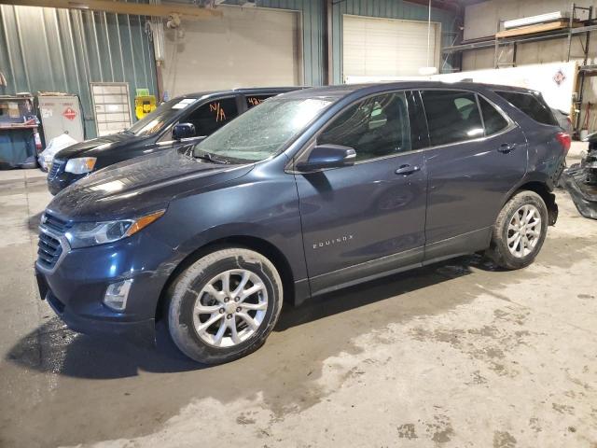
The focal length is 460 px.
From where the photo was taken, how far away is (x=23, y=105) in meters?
11.4

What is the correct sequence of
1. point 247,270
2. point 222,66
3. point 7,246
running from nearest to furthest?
1. point 247,270
2. point 7,246
3. point 222,66

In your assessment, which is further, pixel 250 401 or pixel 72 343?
pixel 72 343

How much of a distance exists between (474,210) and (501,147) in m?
0.55

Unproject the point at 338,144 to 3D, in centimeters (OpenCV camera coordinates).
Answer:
(25, -50, 288)

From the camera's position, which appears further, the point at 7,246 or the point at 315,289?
the point at 7,246

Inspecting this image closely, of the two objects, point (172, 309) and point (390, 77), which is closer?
point (172, 309)

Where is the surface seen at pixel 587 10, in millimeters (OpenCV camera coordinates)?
(8329, -6149, 13172)

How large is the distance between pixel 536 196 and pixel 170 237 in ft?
10.00

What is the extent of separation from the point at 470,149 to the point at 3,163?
39.6 ft

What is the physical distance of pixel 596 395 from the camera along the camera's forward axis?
89.5 inches

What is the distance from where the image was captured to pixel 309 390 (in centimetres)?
239

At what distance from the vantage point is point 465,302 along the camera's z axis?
3348mm

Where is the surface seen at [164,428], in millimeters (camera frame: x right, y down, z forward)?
(-629, 963, 2146)

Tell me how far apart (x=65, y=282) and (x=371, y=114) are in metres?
2.11

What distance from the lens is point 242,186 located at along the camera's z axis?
101 inches

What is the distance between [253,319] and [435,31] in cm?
1828

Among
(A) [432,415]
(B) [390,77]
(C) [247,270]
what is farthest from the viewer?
(B) [390,77]

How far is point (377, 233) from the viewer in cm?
301

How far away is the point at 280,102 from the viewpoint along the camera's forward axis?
11.5 ft

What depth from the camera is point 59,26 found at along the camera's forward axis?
458 inches

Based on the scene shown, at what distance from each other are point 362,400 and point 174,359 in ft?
3.76

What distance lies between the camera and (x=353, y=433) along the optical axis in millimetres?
2066
